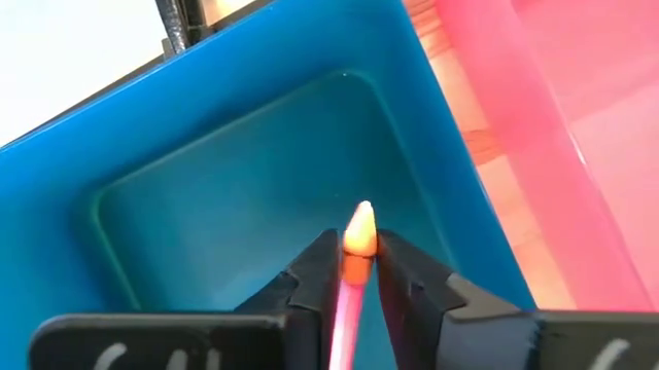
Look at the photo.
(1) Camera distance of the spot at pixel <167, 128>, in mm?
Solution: Roughly 152 millimeters from the viewpoint.
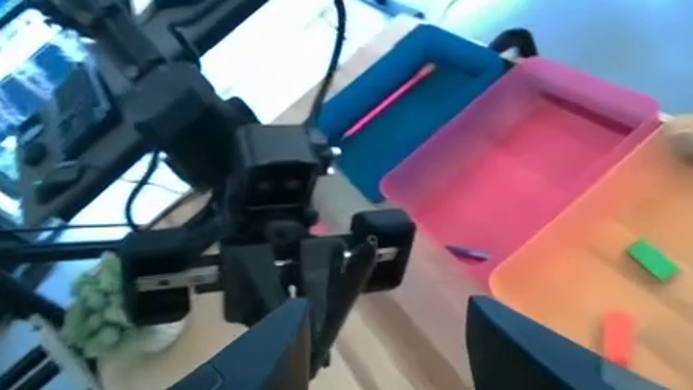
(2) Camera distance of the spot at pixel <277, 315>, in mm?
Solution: Roughly 93 millimeters from the viewpoint.
